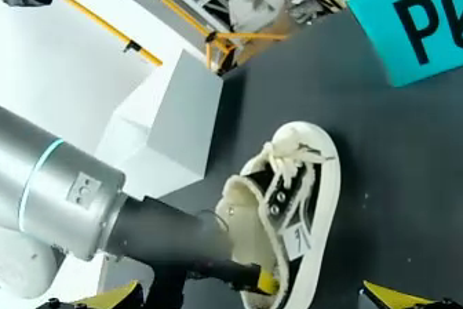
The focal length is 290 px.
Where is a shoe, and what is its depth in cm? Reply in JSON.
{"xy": [276, 207], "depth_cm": 31.5}
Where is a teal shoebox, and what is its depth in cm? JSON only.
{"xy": [441, 18], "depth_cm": 24.1}
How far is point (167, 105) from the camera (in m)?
0.543
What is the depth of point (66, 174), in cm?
20.7
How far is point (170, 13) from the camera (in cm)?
198.0
